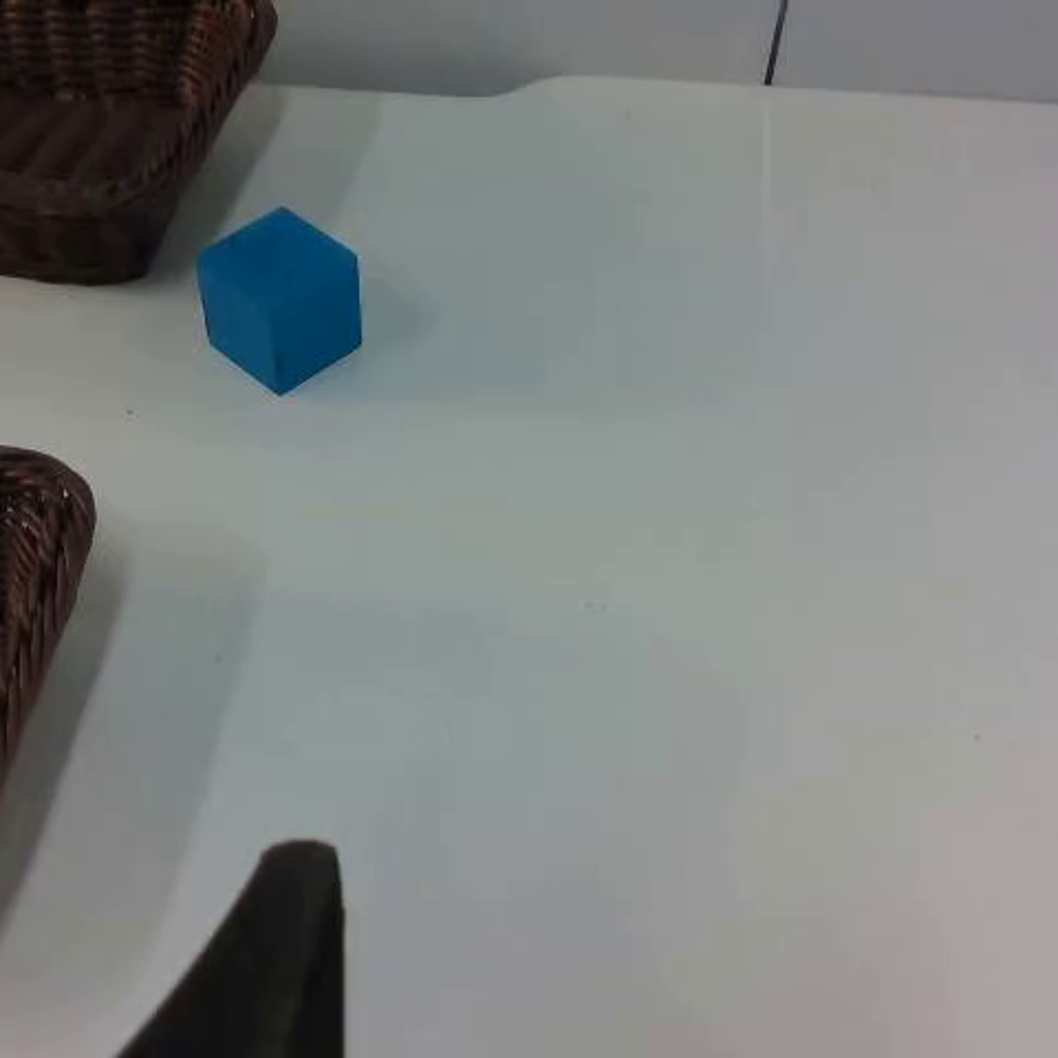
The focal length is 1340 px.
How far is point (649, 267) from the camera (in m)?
0.627
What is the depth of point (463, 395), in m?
0.571
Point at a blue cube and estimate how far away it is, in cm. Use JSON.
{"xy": [283, 298], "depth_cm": 54.0}
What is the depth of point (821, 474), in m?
0.537
